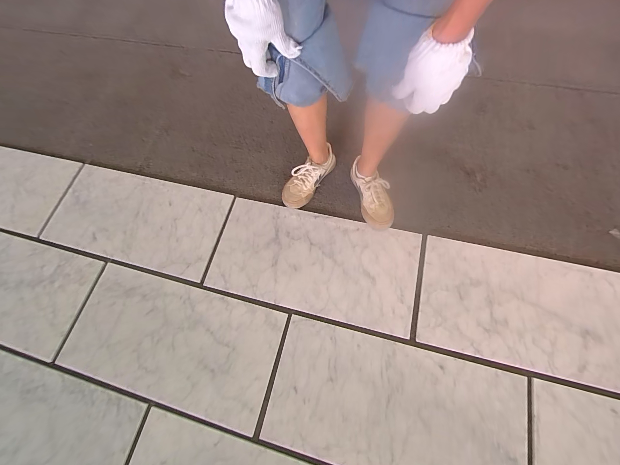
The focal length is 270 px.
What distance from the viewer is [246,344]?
2.476ft

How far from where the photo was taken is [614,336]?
2.262 ft

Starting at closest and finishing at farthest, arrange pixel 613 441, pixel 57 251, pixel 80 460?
pixel 613 441 < pixel 80 460 < pixel 57 251

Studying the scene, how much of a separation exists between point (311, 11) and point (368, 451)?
92.2 centimetres

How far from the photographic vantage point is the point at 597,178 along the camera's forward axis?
0.854 meters

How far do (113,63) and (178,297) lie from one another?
1.152m

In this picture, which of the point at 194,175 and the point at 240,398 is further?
the point at 194,175

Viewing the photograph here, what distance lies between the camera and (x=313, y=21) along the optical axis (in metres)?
0.450

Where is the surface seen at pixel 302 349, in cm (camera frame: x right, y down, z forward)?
(-2.1, 31.7, 73.3)

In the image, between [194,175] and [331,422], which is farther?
[194,175]

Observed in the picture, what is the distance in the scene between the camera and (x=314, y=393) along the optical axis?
69.6 centimetres

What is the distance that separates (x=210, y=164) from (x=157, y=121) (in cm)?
34.0

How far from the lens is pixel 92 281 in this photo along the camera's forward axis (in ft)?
2.831

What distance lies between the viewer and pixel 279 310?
2.555ft

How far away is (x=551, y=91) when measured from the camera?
985 mm

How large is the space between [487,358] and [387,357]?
0.827 ft

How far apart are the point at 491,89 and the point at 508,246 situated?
58.4 centimetres

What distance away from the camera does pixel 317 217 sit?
86.4cm

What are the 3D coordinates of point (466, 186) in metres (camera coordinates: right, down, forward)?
(0.500, -0.148, 0.864)

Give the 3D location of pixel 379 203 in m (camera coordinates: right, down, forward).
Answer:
(0.209, -0.087, 0.813)

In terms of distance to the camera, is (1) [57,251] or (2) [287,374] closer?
(2) [287,374]

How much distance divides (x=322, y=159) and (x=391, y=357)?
0.592 metres

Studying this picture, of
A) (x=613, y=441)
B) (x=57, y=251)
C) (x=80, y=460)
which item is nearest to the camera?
(x=613, y=441)
